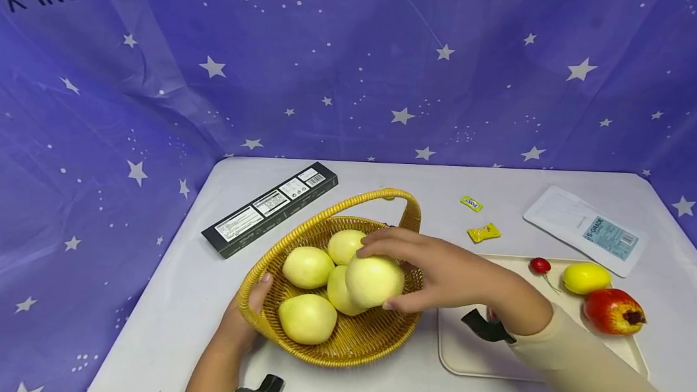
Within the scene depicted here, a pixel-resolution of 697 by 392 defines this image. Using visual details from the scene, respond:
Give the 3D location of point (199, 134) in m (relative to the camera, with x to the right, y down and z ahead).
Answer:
(-0.308, -0.143, 0.682)

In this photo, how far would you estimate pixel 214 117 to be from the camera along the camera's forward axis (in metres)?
0.65

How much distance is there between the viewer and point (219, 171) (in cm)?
74.3

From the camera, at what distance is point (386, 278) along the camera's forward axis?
1.155ft

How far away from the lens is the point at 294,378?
0.45 metres

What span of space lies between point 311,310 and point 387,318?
0.433ft

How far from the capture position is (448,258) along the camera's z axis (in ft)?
1.06

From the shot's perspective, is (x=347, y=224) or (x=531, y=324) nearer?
(x=531, y=324)

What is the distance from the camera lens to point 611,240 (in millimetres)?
544

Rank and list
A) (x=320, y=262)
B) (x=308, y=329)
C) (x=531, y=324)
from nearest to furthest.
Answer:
(x=531, y=324) → (x=308, y=329) → (x=320, y=262)

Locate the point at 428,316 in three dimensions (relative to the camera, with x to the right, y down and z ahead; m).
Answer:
(0.129, 0.218, 0.486)

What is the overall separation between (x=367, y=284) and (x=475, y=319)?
154mm

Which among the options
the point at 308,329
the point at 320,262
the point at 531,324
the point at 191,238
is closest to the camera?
the point at 531,324

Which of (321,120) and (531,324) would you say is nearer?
(531,324)

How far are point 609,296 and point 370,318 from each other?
366 mm

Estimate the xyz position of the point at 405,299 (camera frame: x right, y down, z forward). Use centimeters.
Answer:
(6.2, 12.7, 33.3)

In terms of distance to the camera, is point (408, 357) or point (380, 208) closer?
point (408, 357)

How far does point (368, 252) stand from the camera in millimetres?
360

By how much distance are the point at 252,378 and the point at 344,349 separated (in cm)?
13.5

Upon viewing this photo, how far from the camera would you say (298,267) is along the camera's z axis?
490mm

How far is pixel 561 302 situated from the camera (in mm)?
485

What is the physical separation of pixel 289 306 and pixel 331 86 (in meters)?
0.43

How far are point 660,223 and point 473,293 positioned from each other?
55.5cm
